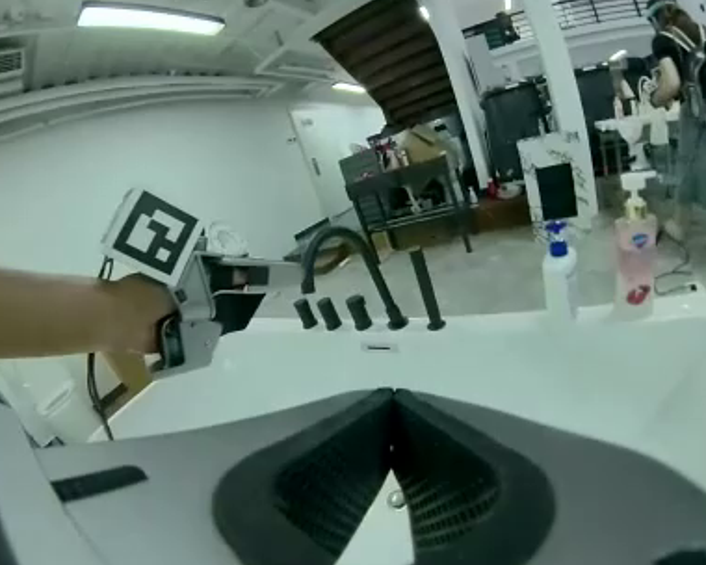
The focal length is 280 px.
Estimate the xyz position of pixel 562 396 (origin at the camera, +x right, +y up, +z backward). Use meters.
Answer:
(0.427, -0.251, -0.473)

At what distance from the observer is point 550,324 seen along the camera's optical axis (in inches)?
17.26

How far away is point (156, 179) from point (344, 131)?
3951mm

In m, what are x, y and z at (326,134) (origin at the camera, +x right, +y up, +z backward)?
(-0.561, 2.753, -4.866)

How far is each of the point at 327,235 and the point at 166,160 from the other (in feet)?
10.34

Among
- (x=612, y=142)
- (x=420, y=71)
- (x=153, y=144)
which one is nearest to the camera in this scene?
(x=612, y=142)

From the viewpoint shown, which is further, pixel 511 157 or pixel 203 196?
pixel 203 196

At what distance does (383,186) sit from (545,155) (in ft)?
4.40

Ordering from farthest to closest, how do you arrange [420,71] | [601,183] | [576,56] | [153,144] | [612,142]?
[576,56], [420,71], [153,144], [601,183], [612,142]

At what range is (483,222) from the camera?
2499 mm

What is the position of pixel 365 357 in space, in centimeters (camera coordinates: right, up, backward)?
(2.9, -19.8, -72.9)

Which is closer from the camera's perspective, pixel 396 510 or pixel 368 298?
pixel 396 510

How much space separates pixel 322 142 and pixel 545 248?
168.31 inches

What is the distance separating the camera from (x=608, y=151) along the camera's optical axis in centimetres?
171.0

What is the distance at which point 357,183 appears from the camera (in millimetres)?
2453

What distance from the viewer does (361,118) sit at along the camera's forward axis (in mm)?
5948

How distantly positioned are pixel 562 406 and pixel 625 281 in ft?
0.99

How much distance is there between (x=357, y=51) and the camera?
2.96 metres

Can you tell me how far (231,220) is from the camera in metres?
3.31

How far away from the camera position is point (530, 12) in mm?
1372

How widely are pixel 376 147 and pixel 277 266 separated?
2982mm

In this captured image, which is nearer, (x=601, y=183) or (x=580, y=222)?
(x=580, y=222)

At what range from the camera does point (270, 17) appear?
2.23 meters
